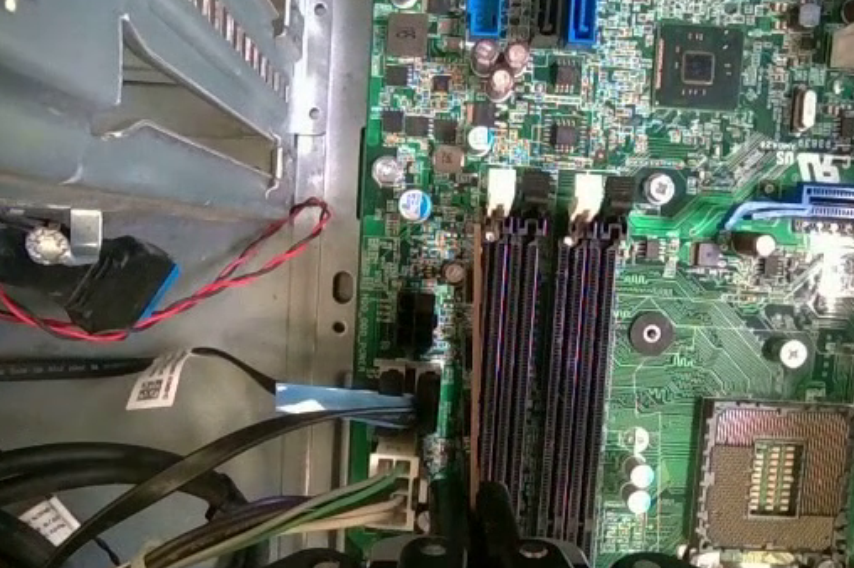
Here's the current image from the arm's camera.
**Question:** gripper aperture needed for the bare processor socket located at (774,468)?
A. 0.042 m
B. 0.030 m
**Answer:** A

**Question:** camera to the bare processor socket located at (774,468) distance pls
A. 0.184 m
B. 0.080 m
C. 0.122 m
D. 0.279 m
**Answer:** A

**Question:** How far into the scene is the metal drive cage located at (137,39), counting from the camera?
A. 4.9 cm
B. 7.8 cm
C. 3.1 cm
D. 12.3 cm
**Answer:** B

